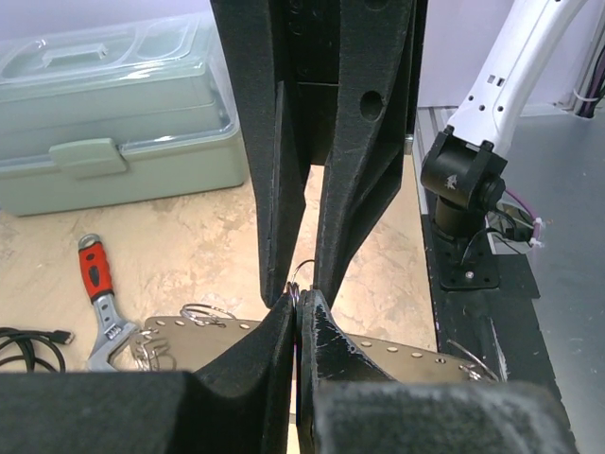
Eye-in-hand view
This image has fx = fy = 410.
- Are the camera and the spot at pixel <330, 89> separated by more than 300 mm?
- No
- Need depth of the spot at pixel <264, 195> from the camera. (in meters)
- It's roughly 0.150 m from the lens.
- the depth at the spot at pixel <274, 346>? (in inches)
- It's 3.7 in away.
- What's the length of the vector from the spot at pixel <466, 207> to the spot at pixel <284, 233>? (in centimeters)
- I get 34.3 cm.
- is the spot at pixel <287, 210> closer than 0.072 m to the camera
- No
